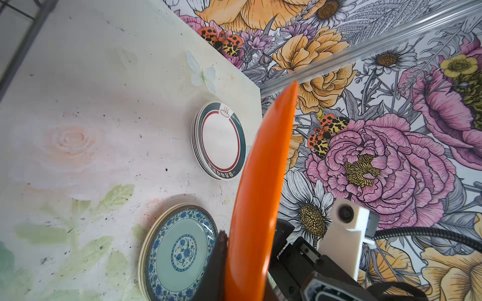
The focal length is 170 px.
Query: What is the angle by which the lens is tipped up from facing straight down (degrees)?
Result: 56
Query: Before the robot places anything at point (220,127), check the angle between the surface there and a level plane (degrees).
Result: 3
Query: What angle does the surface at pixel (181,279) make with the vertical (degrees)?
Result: 83
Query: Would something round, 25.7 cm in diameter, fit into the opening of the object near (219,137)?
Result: no
